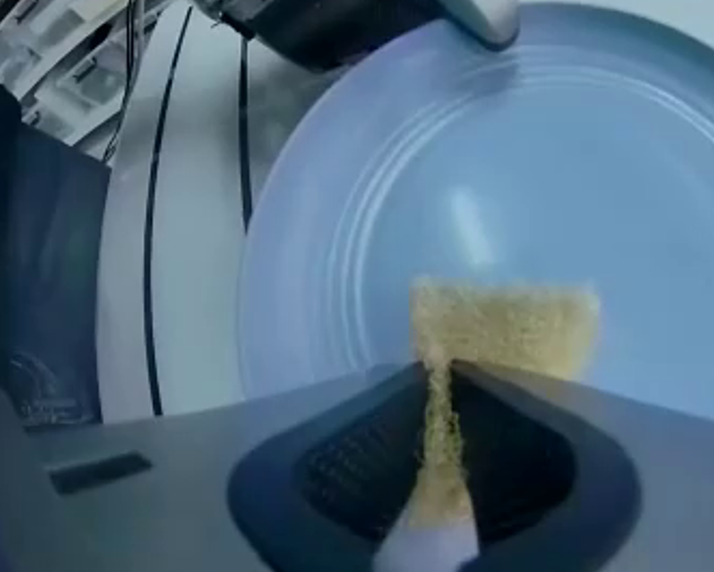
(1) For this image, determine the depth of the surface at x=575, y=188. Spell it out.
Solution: twelve centimetres
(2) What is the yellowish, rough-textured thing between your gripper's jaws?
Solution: It looks like a scrubbing sponge.
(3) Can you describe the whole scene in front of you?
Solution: My gripper is holding a rough, yellowish sponge in front of a large, smooth, bluish plate. To the left is a pale surface with dark lines running along it, next to a dark object. Some pale, cluttered items are visible in the upper left corner.
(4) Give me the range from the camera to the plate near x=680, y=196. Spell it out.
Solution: ten centimetres
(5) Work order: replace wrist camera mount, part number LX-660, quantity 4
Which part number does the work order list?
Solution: LX-660
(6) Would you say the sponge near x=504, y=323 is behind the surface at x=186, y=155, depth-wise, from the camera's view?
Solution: no
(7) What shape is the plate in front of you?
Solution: The plate is round.
